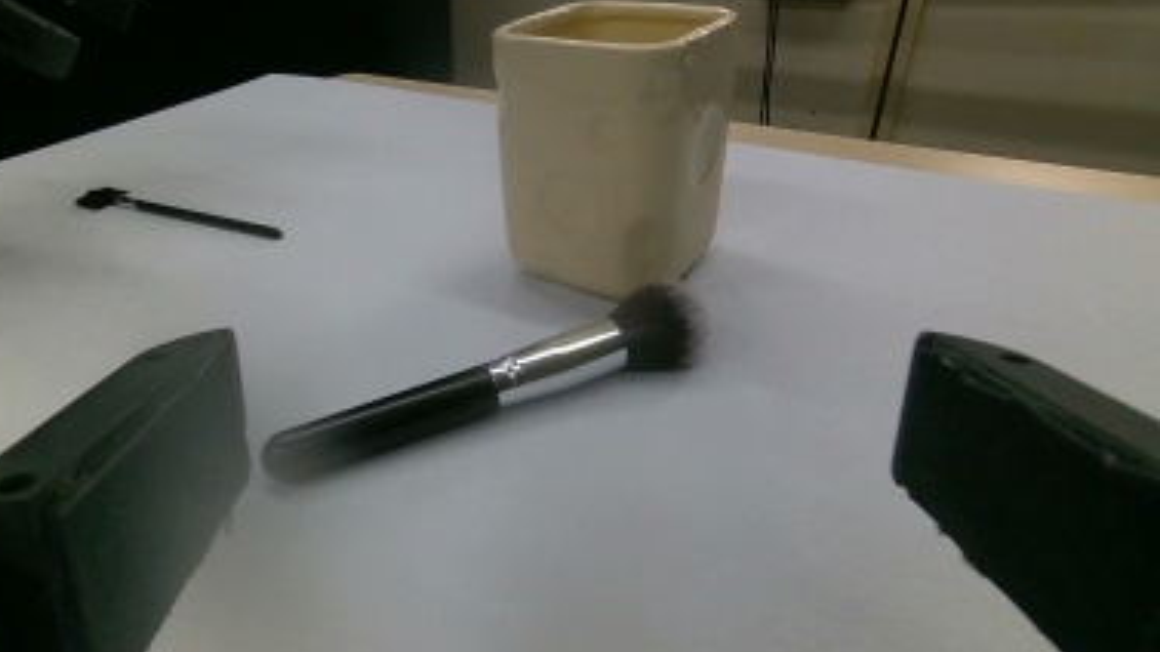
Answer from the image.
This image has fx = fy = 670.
Edge to edge, how wide is the cream square cup? Roughly is fine. Reply in plain English. Answer: I'd put it at 9 cm.
The cream square cup length? Roughly is fine. Reply in plain English. Answer: Maybe 14 cm.
How far back from the lens is the cream square cup? Roughly is fine. Reply in plain English. Answer: The camera is 23 cm from the cream square cup.
